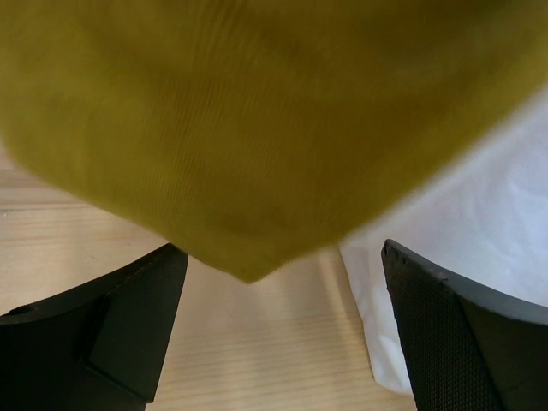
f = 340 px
From where the picture was taken, the point at (305, 322) is about 21.2 cm away.
In camera coordinates, the point at (110, 235) has a depth of 20.6 cm.
From the lens, the point at (234, 324) is about 20.1 cm away.
From the viewpoint of this photo, the point at (297, 368) is 19.9 cm away.
The distance separating the point at (455, 276) and the point at (234, 324) is roughly 13.8 cm.
The estimated depth of the point at (178, 288) from the camera is 14.0 cm.
